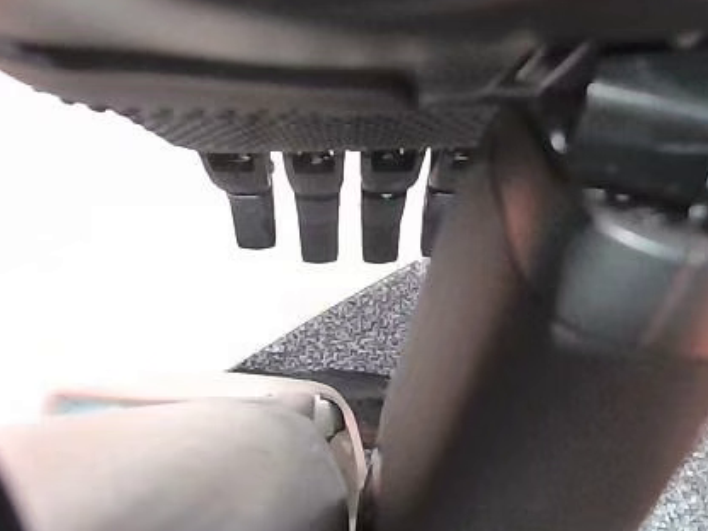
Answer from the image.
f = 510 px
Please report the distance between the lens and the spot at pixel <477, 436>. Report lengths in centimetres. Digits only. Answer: 6.7
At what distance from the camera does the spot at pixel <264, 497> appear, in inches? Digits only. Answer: 3.1
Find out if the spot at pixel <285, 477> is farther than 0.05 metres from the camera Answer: Yes.
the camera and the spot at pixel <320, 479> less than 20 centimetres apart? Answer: Yes.
